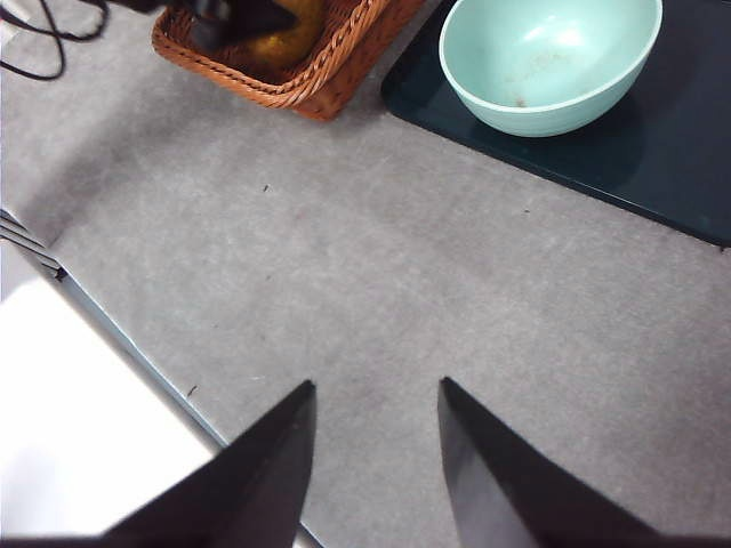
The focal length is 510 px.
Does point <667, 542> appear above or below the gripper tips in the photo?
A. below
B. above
A. below
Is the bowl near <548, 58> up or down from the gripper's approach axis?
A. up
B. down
A. up
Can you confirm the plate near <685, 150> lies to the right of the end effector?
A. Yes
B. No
A. Yes
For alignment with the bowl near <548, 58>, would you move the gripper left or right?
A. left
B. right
B. right
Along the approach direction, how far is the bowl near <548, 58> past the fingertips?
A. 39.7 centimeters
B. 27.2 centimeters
B. 27.2 centimeters
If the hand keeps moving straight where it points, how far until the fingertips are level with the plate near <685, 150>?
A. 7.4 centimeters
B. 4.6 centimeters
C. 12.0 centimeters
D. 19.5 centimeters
D. 19.5 centimeters
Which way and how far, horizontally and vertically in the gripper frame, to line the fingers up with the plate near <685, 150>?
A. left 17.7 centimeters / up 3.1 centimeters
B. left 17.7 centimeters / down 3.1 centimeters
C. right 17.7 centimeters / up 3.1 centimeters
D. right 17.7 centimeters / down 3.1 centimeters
C. right 17.7 centimeters / up 3.1 centimeters
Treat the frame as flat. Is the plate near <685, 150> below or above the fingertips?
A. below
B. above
B. above
